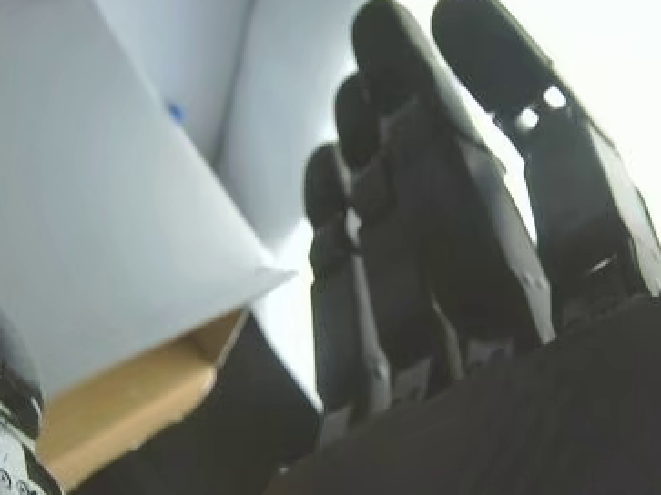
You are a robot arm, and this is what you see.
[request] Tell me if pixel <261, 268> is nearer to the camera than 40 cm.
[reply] yes
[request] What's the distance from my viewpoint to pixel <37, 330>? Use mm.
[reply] approx. 242 mm
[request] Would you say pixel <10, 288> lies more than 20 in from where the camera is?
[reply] no
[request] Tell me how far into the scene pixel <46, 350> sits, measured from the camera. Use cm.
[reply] approx. 23.9 cm
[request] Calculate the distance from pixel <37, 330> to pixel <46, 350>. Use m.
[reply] approx. 0.009 m
